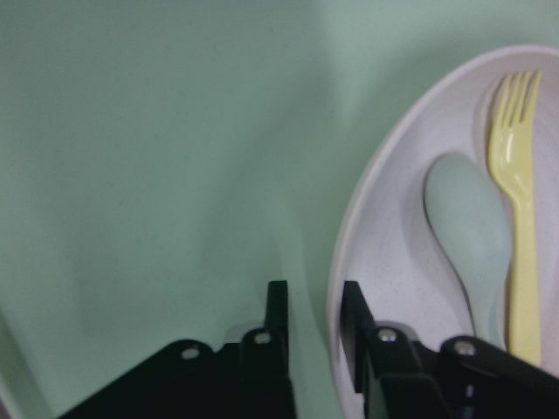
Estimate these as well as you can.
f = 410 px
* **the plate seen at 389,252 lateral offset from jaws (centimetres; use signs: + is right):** 3
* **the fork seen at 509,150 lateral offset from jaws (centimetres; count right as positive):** 9
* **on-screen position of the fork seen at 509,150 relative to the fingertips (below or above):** above
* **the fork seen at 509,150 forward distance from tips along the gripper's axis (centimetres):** 4
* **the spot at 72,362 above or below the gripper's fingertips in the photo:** below
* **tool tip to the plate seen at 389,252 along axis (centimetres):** 2
